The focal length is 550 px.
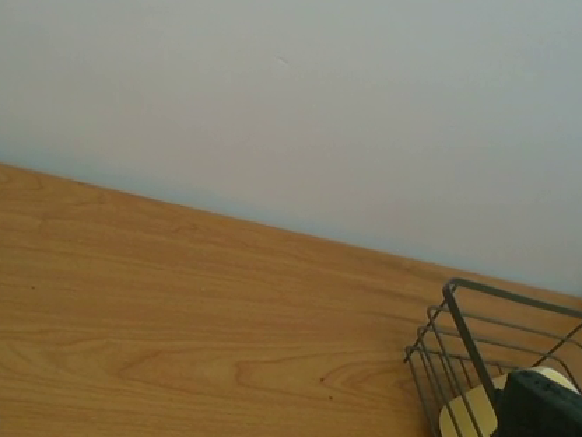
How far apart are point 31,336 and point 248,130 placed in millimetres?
286

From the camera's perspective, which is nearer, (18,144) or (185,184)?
(18,144)

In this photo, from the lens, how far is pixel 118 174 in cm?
55.7

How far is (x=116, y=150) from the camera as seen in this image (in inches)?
21.11

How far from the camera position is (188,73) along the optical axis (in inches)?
19.42

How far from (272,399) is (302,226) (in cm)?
25.3

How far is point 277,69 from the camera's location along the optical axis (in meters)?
0.51

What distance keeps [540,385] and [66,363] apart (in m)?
0.38

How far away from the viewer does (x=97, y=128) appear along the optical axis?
511mm

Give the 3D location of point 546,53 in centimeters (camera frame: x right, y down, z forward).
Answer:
(25.5, -16.6, 57.8)

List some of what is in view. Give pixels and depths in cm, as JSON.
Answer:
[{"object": "mug", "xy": [476, 429], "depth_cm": 51.0}]

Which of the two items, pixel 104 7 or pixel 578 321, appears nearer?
pixel 104 7

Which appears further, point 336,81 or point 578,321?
point 578,321

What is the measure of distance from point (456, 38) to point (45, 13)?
375mm

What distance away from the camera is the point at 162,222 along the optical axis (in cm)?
56.0

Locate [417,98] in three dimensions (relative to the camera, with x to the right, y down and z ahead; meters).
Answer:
(0.129, -0.124, 0.581)

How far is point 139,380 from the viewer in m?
0.42

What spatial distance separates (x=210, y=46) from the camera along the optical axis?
1.576ft
